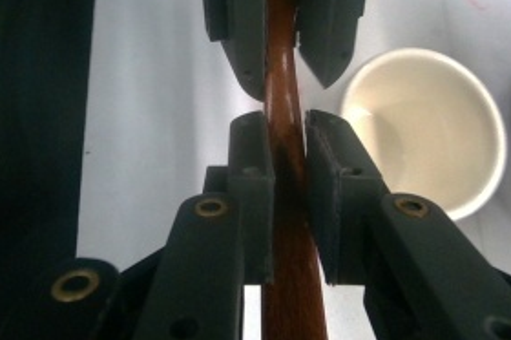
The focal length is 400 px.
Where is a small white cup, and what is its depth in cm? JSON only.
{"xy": [420, 110], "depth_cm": 17.4}
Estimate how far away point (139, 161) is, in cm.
19.2
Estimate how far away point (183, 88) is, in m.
0.204
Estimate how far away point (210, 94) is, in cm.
20.5
